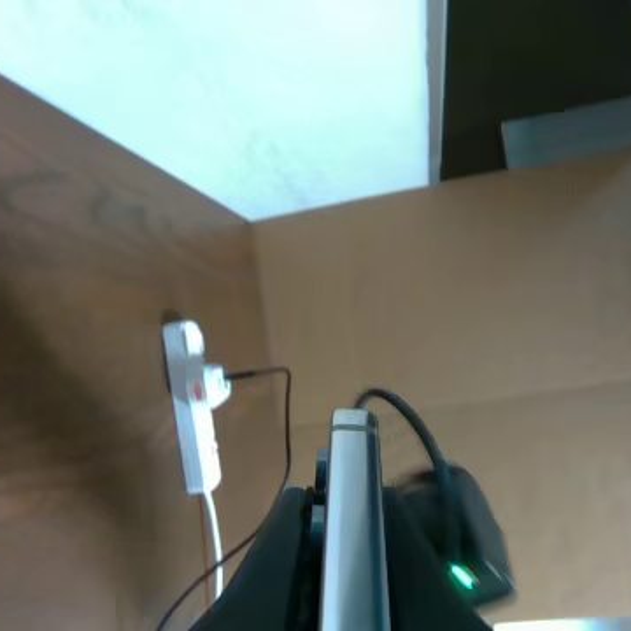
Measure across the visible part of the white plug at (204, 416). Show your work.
True size ≈ 20.5 cm
Endpoints: (189, 321), (216, 485)
Size in pixels = √((216 - 189)² + (485 - 321)²) = 166 px
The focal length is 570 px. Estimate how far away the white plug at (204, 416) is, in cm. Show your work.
Depth = focal length × true size / size in pixels = 570 × 20.5 / 166 = 70.4 cm
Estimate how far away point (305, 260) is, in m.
1.101
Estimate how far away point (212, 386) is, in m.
0.664
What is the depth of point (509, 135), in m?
1.016
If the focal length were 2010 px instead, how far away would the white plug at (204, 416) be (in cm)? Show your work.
Depth = focal length × true size / size in pixels = 2010 × 20.5 / 166 = 248.2 cm
